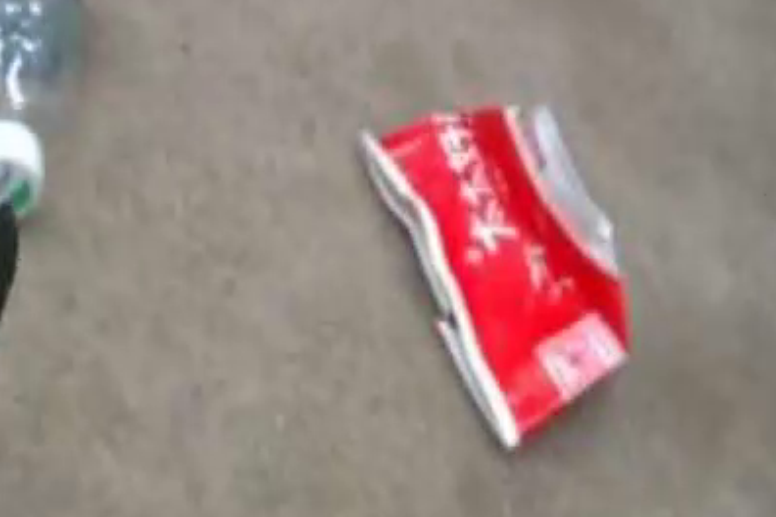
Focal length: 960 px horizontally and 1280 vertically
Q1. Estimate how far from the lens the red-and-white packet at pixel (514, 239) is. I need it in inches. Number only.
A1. 18.9

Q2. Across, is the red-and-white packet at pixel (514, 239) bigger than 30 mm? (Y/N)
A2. Y.

